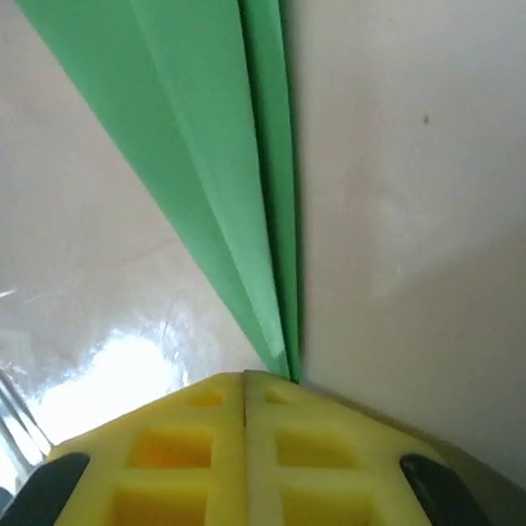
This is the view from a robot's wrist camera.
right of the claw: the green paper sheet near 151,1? nope
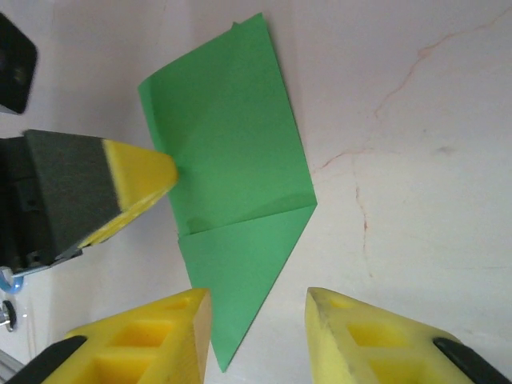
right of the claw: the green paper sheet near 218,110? nope
